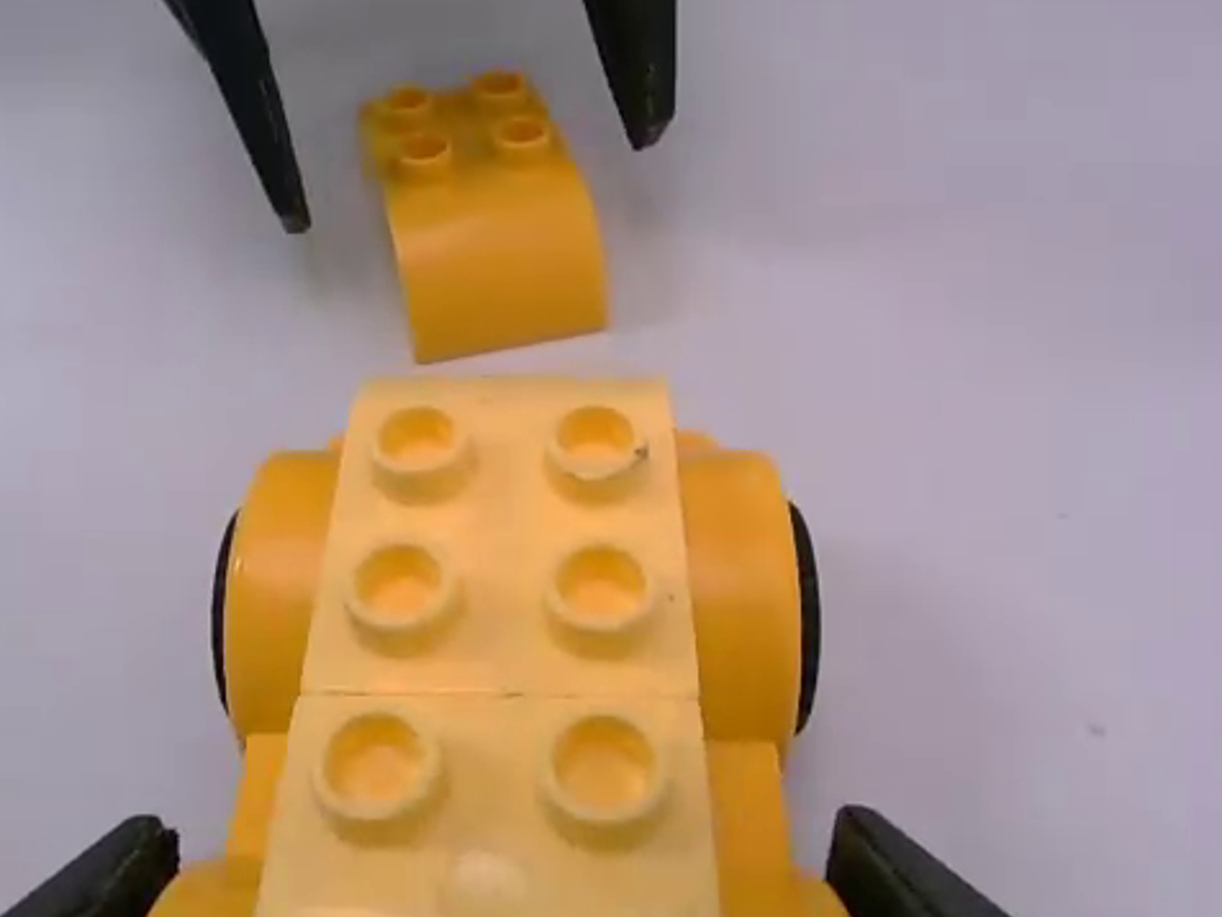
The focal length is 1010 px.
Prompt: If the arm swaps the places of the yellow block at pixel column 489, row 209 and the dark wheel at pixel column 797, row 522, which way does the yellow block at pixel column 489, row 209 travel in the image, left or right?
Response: right

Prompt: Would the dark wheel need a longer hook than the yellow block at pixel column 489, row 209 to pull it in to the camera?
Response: no

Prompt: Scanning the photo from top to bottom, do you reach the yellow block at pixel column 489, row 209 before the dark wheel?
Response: yes

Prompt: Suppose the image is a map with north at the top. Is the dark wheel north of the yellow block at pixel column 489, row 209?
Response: no

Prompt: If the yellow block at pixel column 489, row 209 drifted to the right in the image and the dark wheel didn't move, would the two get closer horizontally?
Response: yes

